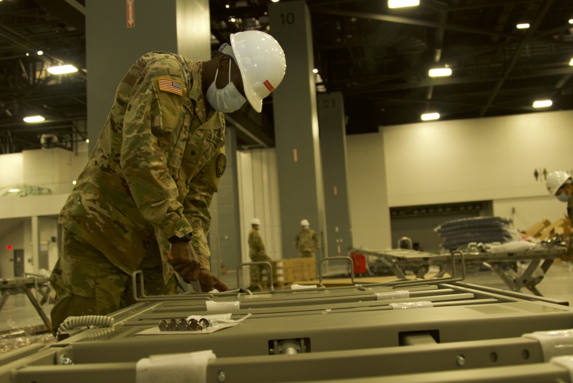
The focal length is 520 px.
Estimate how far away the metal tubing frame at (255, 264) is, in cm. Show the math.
Opposite edges: (236, 276), (272, 276)
Actual size ≈ 15.6 cm
Apparent size = 272 − 236 = 36 px
Distance from the camera = focal length × actual size ÷ apparent size = 520 × 15.6 ÷ 36 = 225.3 cm
